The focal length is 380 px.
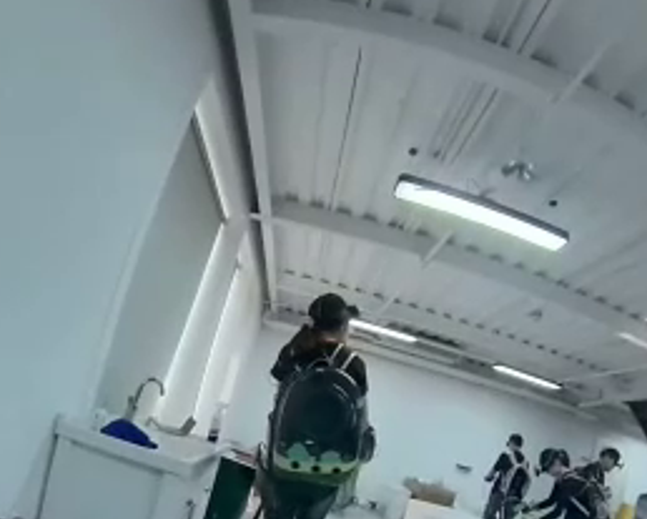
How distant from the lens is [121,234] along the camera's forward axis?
1.32m

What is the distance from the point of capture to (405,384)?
489.2 cm

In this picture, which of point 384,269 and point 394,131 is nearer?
point 394,131

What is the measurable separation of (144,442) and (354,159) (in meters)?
2.35

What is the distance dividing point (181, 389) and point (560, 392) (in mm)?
5196

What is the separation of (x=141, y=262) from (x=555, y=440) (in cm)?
579.5

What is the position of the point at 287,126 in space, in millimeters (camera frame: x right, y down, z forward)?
(-223, -902, 2669)

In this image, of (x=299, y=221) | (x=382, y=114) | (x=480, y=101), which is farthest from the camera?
(x=299, y=221)

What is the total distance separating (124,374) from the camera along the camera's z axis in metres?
1.75

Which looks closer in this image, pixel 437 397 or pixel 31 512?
pixel 31 512

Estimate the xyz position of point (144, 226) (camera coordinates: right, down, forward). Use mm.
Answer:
(-718, -166, 1493)

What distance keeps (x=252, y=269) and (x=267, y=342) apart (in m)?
1.23

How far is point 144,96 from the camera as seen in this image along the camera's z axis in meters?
1.33

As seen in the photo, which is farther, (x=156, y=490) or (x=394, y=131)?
(x=394, y=131)

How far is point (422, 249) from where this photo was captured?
344.1 centimetres

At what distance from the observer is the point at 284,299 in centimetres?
498.8

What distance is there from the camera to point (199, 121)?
2217mm

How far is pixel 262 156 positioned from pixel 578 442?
5704 millimetres

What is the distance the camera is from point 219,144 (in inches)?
95.44

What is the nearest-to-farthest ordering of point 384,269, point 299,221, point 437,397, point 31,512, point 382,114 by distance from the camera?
point 31,512, point 382,114, point 299,221, point 384,269, point 437,397

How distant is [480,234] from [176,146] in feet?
8.17

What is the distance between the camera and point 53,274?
3.106 ft

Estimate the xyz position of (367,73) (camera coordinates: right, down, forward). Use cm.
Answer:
(25.5, -102.0, 217.2)
